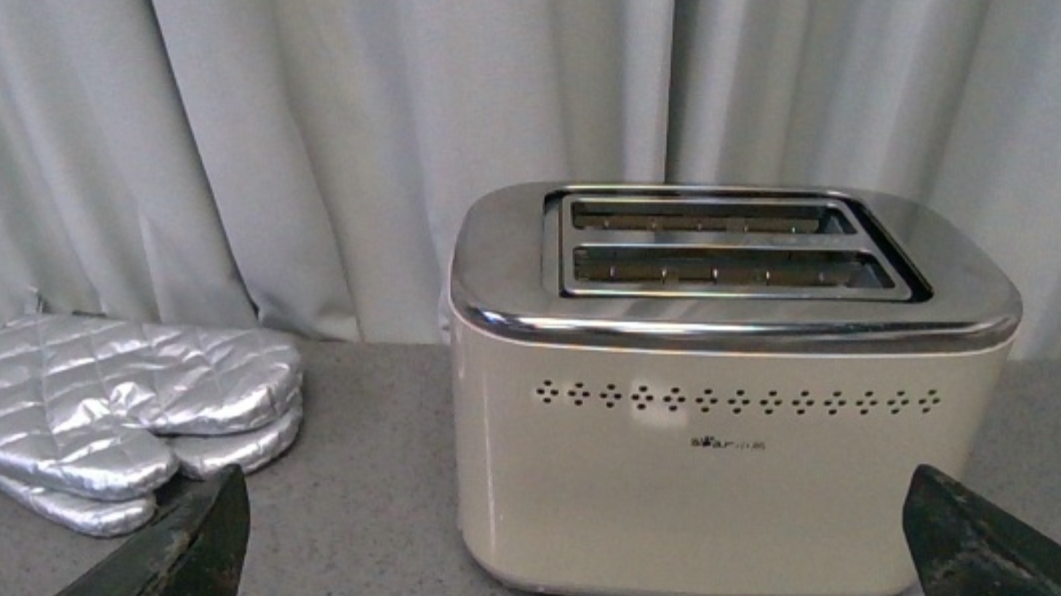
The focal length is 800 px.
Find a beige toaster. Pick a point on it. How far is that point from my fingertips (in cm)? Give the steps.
Where the fingertips would meet: at (557, 486), depth: about 10.0 cm
Beige toaster: at (709, 379), depth: about 32.7 cm
Ahead = object depth - fingertip depth = 32.7 - 10.0 = 22.7 cm
Right of the fingertips: about 8.0 cm
Down from the fingertips: about 0.7 cm
Total distance = sqrt(ahead^2 + right^2 + down^2) = sqrt(22.7^2 + 8.0^2 + 0.7^2) = 24.1 cm
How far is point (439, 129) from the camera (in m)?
0.537
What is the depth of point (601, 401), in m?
0.337
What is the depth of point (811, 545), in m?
0.377
